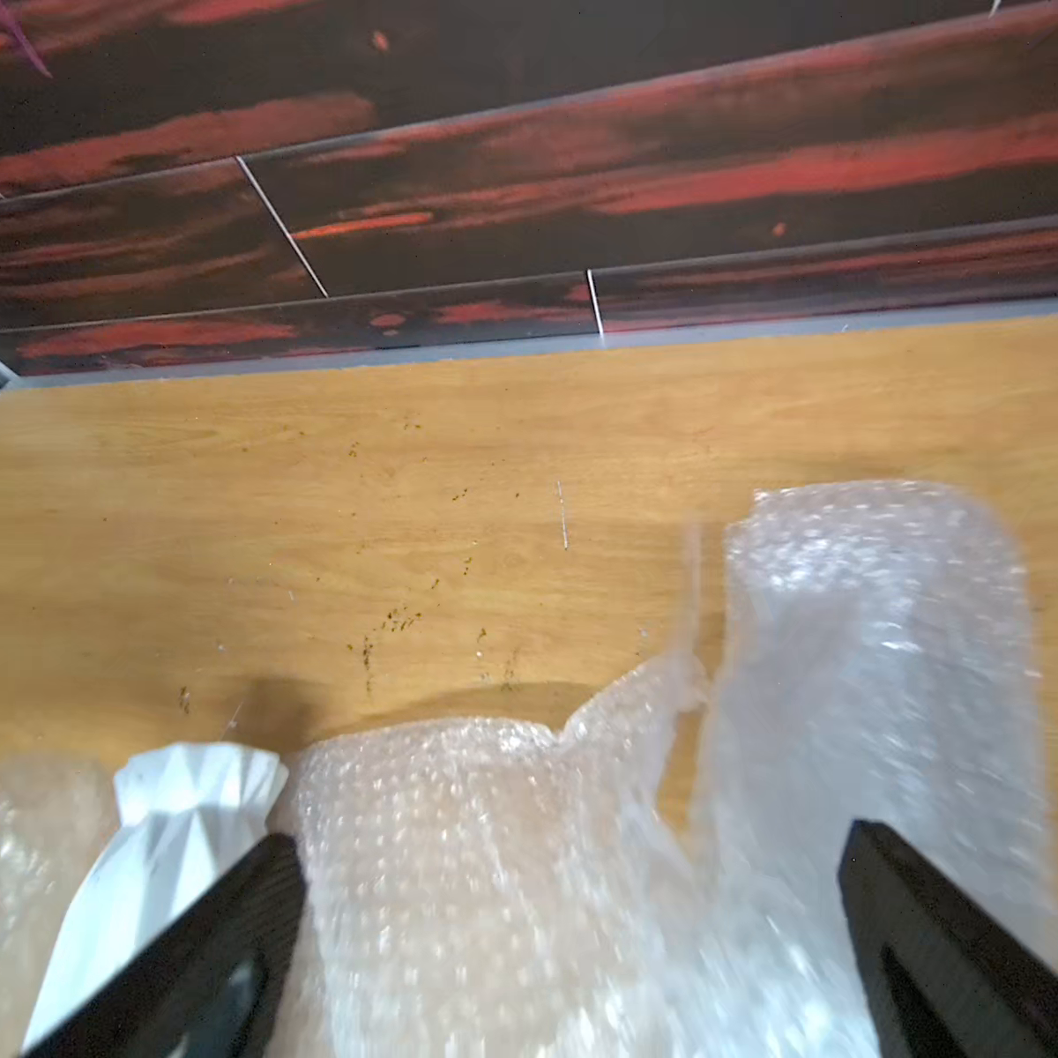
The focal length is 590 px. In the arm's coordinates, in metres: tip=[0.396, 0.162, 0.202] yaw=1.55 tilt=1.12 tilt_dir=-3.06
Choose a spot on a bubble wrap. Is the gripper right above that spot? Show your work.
Bubble wrap: at (895, 619)
Going straight down, the gripper lands at: (656, 953)
Gap right in the picture ≈ 0.089 m
Gap up in the picture ≈ 0.073 m
Picture right, in the arm's axes = (cos(yaw), sin(yaw)) = (cos(1.55), sin(1.55)) = (0.021, 1.000)
Picture up, in the arm's axes = (-sin(yaw), cos(yaw)) = (-1.000, 0.021)
Move = gap right × picture right + gap up × picture up = 0.089 × (0.021, 1.000) + 0.073 × (-1.000, 0.021) = (-0.071, 0.091) m
New position = tip + move = (0.396, 0.162) + (-0.071, 0.091) = (0.325, 0.253) m
Length of the move = √((-0.071)² + 0.091²) = 0.115 m
Lined up (within 0.02 m)? 0.115 ≥ 0.02, so no
